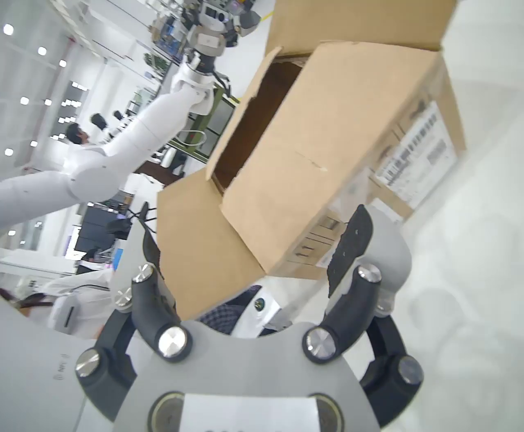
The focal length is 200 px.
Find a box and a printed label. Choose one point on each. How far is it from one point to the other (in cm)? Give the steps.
Box: pixel (322, 114), depth ≈ 19.0 cm
Printed label: pixel (424, 155), depth ≈ 18.4 cm
Difference in the image plane ≈ 11.1 cm
Depth difference = 19.0 - 18.4 = 0.6 cm
Distance = √(difference in the image plane² + depth difference²) = √(11.1² + 0.6²) = 11.1 cm
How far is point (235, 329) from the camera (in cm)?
77.3
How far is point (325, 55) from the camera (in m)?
0.21
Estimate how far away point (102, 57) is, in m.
4.85
